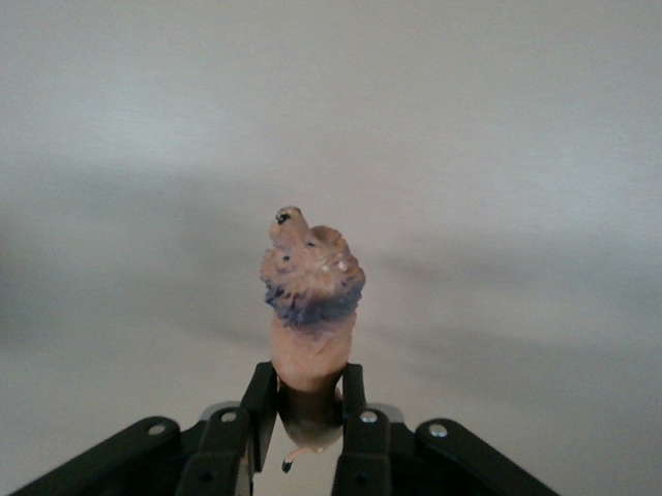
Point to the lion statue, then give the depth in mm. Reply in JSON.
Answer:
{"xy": [308, 310], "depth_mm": 114}

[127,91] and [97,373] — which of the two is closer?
[127,91]

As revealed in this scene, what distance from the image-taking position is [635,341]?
0.258 meters

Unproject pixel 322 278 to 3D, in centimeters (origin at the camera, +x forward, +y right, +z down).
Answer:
(11.2, -0.3, 0.7)

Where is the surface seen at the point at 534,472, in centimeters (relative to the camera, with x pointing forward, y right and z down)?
(27.6, 13.9, 15.4)

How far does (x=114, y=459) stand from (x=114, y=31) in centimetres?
27.3

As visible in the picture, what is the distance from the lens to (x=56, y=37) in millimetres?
268

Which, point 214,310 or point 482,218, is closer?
point 482,218

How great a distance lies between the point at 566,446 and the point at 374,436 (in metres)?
0.235

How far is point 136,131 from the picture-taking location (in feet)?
0.889

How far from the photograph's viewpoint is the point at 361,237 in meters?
0.266

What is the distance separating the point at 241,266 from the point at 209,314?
0.141 ft

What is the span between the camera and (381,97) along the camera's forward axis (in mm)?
252

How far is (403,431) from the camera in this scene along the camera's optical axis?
12.1 centimetres

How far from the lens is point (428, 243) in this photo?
262mm

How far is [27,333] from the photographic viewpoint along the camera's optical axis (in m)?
0.301

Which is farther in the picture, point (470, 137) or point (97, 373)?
point (97, 373)

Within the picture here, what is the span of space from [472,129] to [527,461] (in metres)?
0.229
